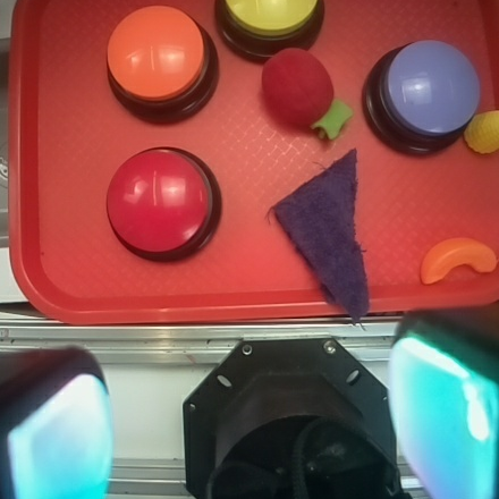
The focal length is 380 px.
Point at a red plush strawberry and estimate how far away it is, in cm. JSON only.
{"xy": [297, 86], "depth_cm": 25.8}
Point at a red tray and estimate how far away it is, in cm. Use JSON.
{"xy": [47, 282], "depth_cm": 28.6}
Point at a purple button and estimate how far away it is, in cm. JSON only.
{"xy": [429, 92], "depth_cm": 26.2}
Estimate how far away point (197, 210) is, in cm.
26.4
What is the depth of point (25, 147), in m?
0.283
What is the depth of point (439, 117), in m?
0.264
